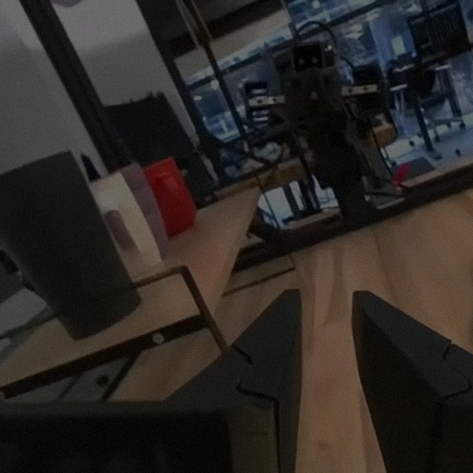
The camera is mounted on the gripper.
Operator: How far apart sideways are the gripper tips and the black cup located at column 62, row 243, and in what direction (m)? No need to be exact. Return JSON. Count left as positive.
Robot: {"left_m": 0.17}
